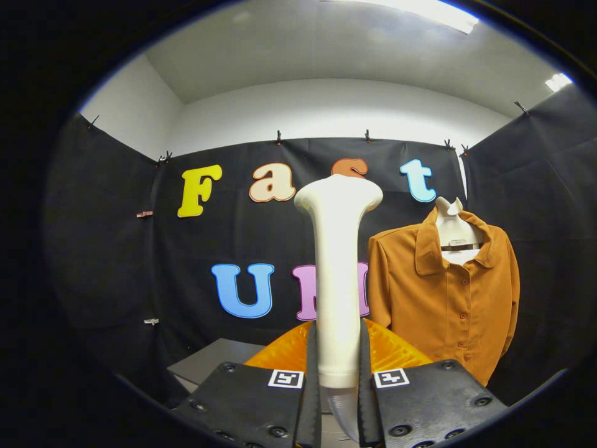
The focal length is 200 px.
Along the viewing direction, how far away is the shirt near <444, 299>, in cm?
Roughly 31.4 centimeters.
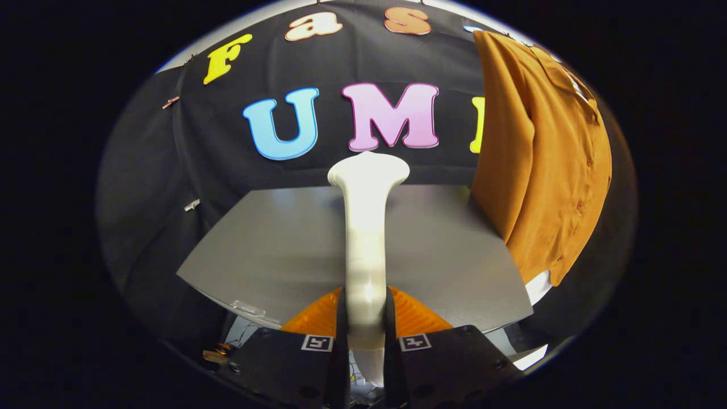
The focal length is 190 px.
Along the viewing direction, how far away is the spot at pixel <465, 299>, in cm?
Roughly 15.1 centimeters.
